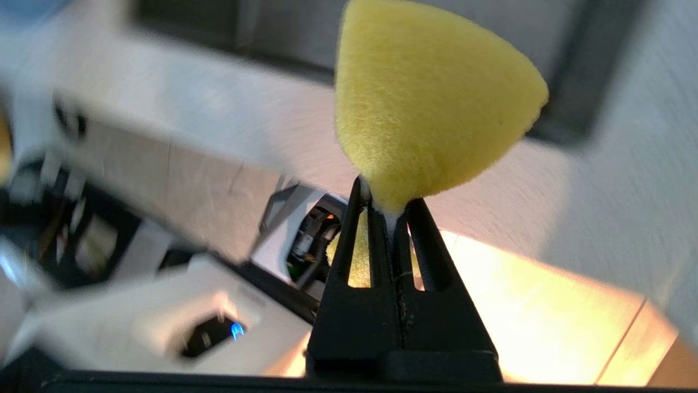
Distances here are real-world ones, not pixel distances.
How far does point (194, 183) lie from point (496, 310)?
1331 millimetres

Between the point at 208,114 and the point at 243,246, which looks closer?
the point at 208,114

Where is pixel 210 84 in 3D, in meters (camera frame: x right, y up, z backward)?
(-0.149, 0.123, -0.380)

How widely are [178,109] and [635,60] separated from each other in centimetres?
42.9

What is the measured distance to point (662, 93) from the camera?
0.26m

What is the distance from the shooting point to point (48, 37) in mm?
430

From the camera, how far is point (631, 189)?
282 mm

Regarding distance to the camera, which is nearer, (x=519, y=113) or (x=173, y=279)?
(x=519, y=113)

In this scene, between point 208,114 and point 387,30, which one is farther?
point 208,114

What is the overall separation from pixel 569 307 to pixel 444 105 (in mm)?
1372

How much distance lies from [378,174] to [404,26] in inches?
1.48

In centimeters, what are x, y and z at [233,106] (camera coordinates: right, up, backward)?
(-12.4, 9.9, -37.7)

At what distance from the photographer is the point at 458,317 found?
2.95 inches

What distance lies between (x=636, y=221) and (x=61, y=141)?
222.1 centimetres

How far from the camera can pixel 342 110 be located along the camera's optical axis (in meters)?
0.10

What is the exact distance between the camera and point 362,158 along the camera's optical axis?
0.320 ft

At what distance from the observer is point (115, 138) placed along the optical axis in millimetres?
1647

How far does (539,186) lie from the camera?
30.1cm

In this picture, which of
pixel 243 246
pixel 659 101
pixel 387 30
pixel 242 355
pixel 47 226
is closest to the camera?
pixel 387 30

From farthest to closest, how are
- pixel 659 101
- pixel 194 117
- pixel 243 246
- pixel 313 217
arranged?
1. pixel 243 246
2. pixel 313 217
3. pixel 194 117
4. pixel 659 101

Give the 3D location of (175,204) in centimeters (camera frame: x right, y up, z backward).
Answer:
(-79.6, -2.7, -161.4)

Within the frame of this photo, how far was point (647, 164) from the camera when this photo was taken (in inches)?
10.83

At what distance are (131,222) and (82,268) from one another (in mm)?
107
